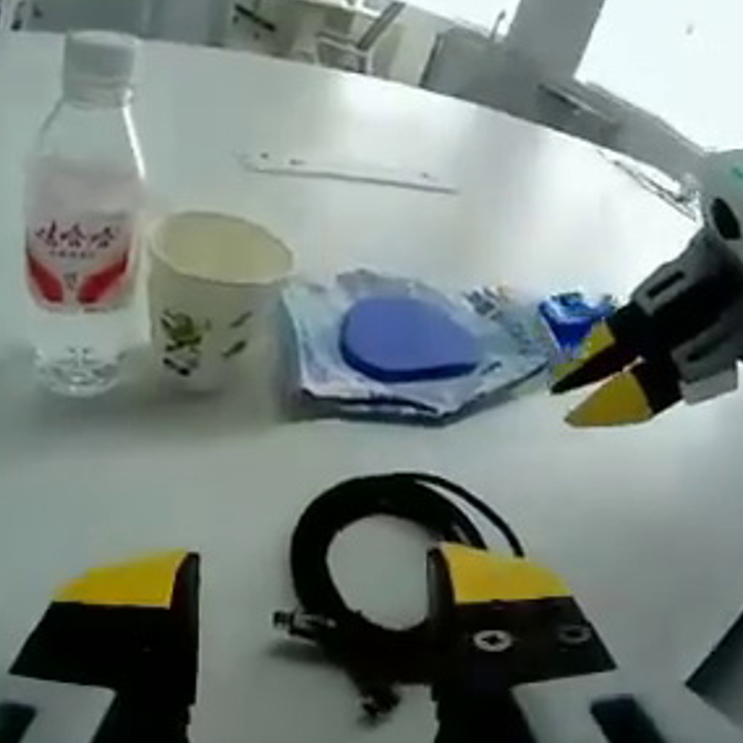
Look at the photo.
Give me the width of the paper cup, please.
A. 0.098 m B. 0.061 m
B

Length of the paper cup?
A. 0.048 m B. 0.092 m
B

